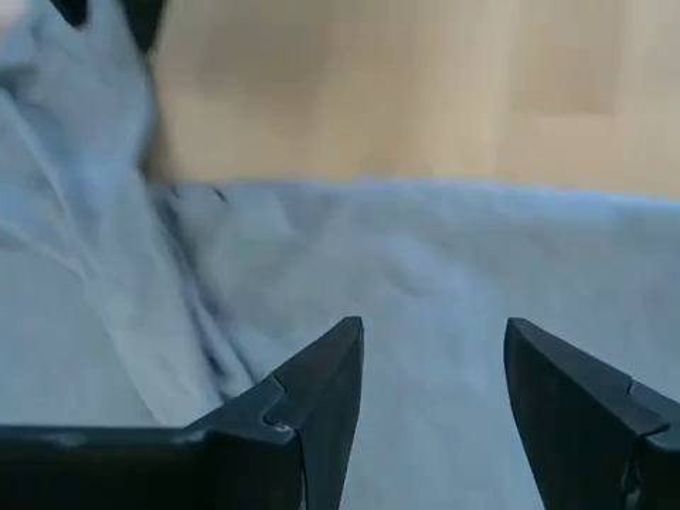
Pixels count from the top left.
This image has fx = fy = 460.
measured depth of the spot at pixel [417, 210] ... 21cm
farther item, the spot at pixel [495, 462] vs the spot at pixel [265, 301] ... the spot at pixel [265, 301]
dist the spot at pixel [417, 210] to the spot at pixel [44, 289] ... 24cm
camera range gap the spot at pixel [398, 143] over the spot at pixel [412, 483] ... 3cm
